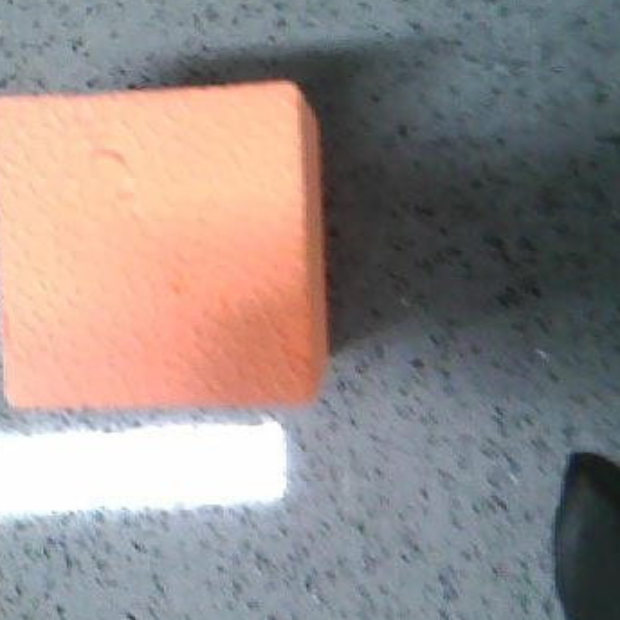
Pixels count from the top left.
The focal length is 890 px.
Operator: So how far away from us is the orange cube in this picture (m)? Answer in a sentence.
Robot: The image puts the orange cube at a depth of 0.17 m.
Operator: Operator here: in the gripper camera, should I jog up or down to aim at the orange cube? Answer in a sentence.
Robot: From the wrist cam's viewpoint, getting the tool on the orange cube means going up.
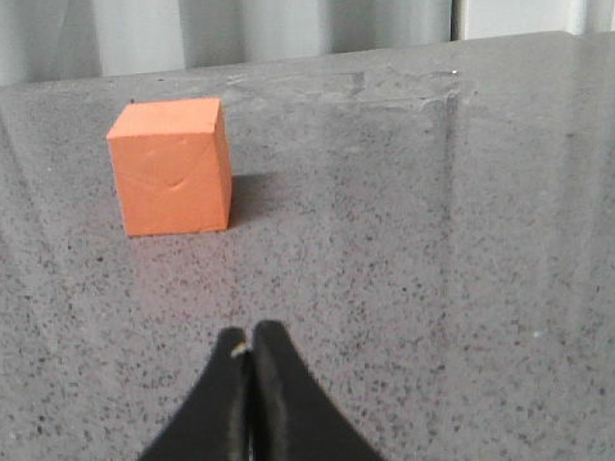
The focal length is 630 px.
Operator: So how far away from us is the orange cube in this picture (m)? Answer in a sentence.
Robot: The image puts the orange cube at a depth of 0.34 m.
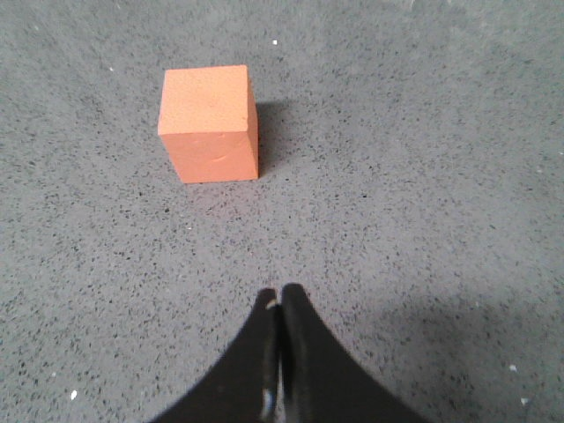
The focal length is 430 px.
Operator: So how far away from us is the orange cube in this picture (m)? Answer in a sentence.
Robot: The image puts the orange cube at a depth of 0.29 m.
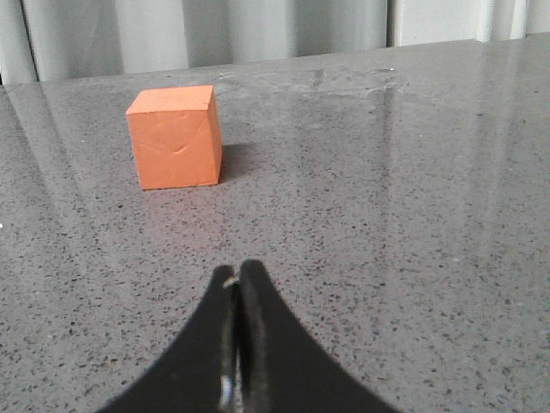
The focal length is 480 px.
Operator: So how far away from us is the orange cube in this picture (m)? Answer in a sentence.
Robot: The image puts the orange cube at a depth of 0.34 m.
